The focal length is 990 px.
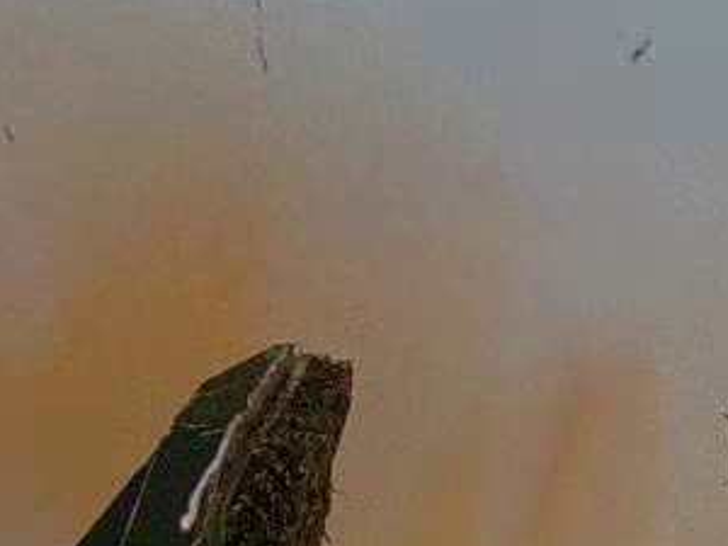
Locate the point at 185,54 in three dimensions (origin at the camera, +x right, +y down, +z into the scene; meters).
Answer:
(-0.021, -0.026, 0.117)

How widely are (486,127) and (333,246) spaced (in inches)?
0.95

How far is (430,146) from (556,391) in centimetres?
3.7

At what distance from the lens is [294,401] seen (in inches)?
3.78

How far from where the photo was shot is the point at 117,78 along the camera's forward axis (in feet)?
0.384

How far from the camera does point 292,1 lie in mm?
116

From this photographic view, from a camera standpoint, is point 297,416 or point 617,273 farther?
point 617,273

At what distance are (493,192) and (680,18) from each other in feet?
0.104

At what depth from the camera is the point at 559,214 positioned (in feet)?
0.416

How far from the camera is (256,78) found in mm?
119

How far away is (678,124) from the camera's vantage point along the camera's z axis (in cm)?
12.5

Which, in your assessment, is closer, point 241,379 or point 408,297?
point 241,379

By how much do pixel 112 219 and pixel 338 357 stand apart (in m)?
0.033

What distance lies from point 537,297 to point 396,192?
0.023 meters

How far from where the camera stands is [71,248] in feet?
0.399

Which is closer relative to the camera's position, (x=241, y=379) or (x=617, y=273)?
(x=241, y=379)

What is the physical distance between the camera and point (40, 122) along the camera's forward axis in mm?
118

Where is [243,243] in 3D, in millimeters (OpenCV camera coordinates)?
(-15, -4, 124)

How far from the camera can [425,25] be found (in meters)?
0.118

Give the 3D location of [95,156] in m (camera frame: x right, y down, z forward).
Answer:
(-0.032, -0.014, 0.120)

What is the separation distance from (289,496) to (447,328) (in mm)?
40
